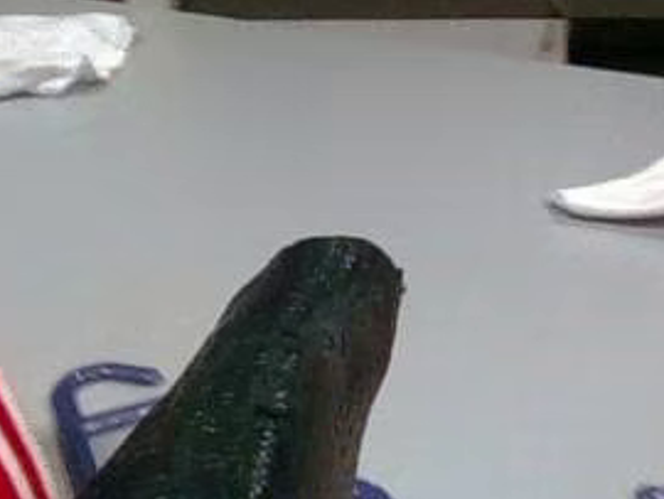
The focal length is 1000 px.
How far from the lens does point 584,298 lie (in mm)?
420

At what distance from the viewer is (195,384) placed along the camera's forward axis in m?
0.077

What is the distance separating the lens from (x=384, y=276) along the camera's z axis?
0.106 m

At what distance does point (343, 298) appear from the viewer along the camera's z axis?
95mm

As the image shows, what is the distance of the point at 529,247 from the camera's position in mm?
466

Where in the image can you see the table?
(318, 153)

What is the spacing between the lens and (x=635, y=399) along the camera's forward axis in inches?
13.70

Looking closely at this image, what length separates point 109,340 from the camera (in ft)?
1.326

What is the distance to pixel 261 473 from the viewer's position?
0.067m
